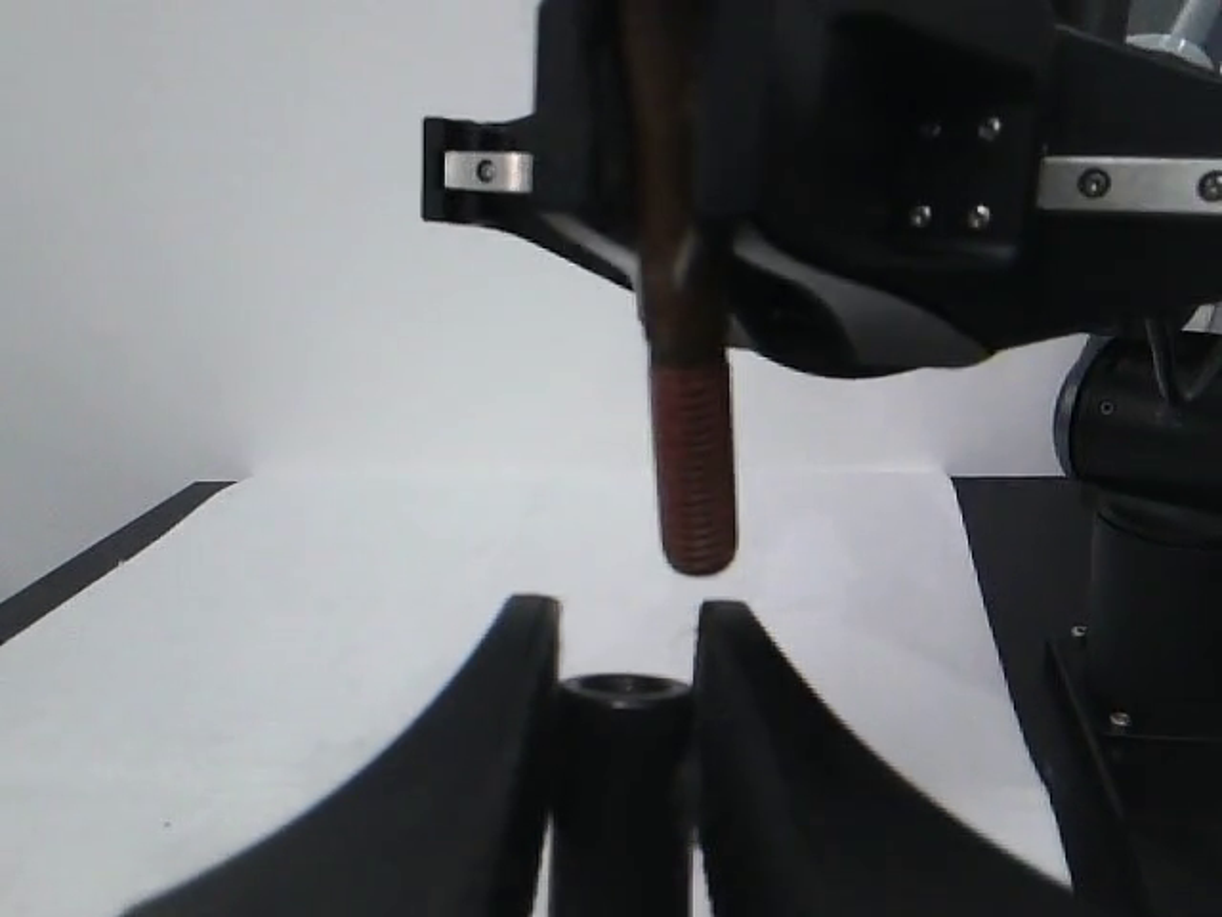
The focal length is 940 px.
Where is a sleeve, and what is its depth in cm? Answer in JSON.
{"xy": [621, 736], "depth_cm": 10.5}
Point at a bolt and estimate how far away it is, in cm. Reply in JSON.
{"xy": [692, 459], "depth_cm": 10.5}
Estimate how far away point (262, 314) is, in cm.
78.4
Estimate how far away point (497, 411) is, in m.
0.78
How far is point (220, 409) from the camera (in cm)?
83.0
